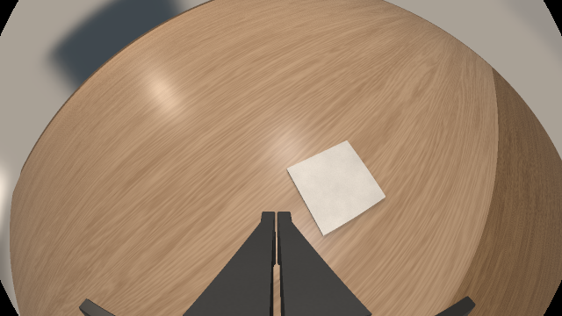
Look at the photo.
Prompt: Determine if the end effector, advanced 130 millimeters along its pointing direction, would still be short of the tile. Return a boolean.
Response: False

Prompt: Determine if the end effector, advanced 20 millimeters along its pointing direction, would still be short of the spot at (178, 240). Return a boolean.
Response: True

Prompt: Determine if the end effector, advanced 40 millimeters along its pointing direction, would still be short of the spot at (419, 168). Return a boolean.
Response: True

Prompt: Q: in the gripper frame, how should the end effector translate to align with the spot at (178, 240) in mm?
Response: Left 95 millimeters / down 48 millimeters.

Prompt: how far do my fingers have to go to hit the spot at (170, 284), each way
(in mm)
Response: Left 103 millimeters / down 85 millimeters / forward 13 millimeters.

